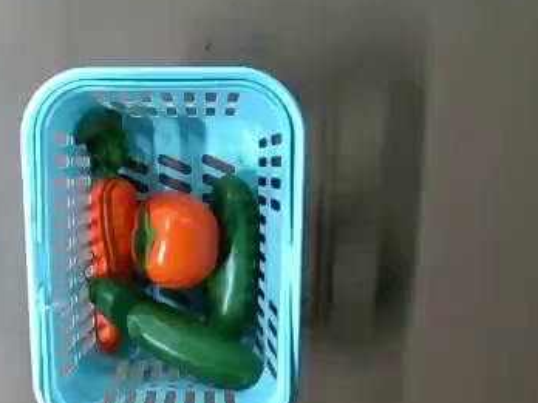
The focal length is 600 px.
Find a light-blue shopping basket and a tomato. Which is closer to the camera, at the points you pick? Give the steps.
Light-blue shopping basket: at (200, 124), depth ≈ 55.7 cm
Tomato: at (177, 232), depth ≈ 49.3 cm
Compare the depths: 49.3 < 55.7
Closer to the camera: tomato
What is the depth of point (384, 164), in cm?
56.5
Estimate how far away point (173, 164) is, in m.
0.565
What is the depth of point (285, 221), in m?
0.430
